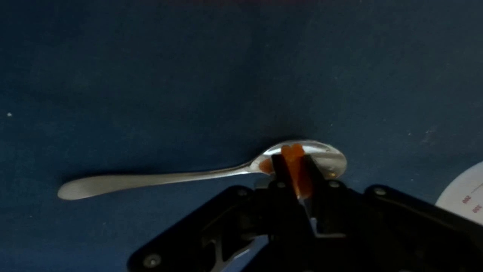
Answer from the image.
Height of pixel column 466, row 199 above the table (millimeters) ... 21
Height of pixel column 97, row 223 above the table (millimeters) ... 0
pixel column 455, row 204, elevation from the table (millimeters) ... 18
